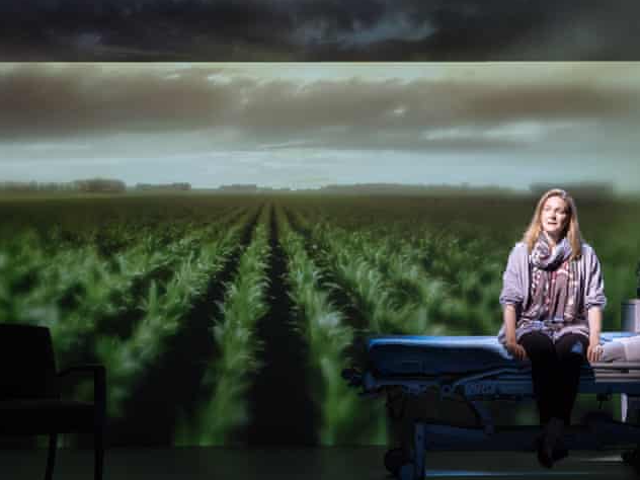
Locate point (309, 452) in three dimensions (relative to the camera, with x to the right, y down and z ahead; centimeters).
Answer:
(-6, 123, 658)

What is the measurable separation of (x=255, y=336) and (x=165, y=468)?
3.85 feet

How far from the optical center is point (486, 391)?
17.3ft

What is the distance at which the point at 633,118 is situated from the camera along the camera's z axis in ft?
22.9

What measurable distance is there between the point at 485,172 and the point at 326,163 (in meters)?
0.98

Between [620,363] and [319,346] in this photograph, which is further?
[319,346]

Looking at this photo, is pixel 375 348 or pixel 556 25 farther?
pixel 556 25

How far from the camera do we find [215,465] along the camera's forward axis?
6069 mm

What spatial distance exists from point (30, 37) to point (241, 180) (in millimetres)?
1565

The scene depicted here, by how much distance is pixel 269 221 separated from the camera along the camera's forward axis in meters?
7.00

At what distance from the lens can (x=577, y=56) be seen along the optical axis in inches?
277

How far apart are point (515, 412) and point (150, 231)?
2.49 metres

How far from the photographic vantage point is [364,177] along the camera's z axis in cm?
700

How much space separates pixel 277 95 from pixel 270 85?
0.25 feet

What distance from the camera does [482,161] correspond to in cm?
702

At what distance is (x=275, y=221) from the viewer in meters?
7.00

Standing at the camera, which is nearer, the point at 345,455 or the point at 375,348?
the point at 375,348

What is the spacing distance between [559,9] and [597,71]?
0.45m

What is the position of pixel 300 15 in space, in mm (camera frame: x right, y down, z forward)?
(-122, -1385, 6999)

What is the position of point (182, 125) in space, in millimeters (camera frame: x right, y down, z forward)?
(-849, -711, 7007)

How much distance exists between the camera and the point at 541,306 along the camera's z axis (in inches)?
216
